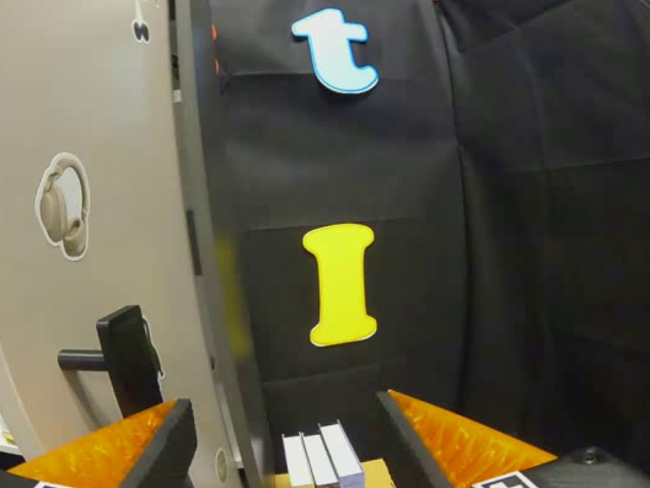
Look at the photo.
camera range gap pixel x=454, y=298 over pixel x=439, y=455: 88.9cm
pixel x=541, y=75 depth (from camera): 67.0cm
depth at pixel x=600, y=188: 59.2cm
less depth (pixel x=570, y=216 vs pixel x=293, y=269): Pixel x=570, y=216
